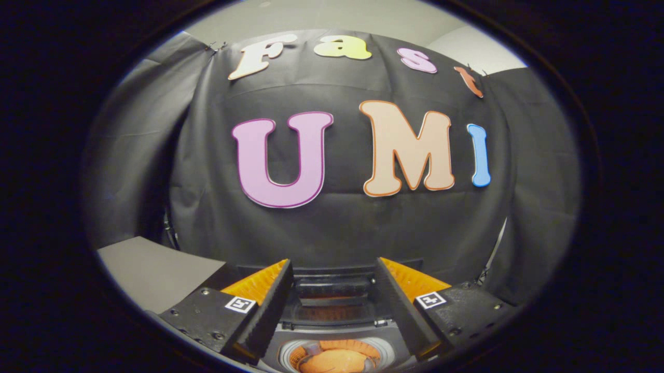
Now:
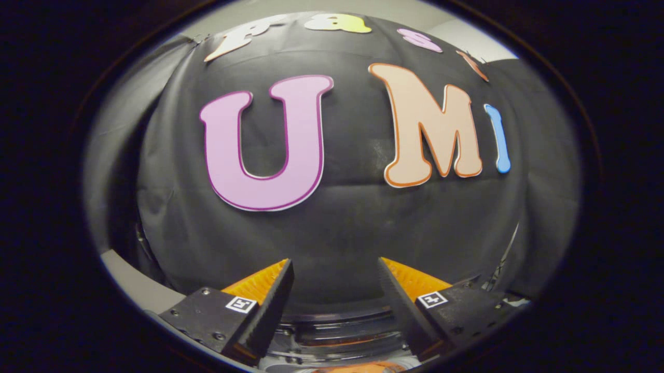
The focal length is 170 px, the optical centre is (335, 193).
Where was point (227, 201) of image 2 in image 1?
[253, 199]
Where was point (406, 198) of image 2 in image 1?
[382, 204]
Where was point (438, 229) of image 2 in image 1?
[409, 230]
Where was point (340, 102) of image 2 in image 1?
[337, 132]
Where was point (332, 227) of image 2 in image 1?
[328, 222]
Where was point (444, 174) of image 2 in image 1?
[413, 188]
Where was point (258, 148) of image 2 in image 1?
[279, 165]
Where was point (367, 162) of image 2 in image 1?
[354, 178]
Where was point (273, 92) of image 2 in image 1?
[290, 123]
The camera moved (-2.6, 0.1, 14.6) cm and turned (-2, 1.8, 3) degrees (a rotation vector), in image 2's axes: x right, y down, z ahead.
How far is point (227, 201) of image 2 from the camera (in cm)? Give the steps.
Match in image 1: (253, 199)
Lens distortion: too large to triangulate
Estimated depth ≈ 31.0 cm
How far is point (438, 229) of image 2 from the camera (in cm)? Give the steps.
Match in image 1: (409, 230)
Lens distortion: too large to triangulate
Estimated depth ≈ 34.5 cm
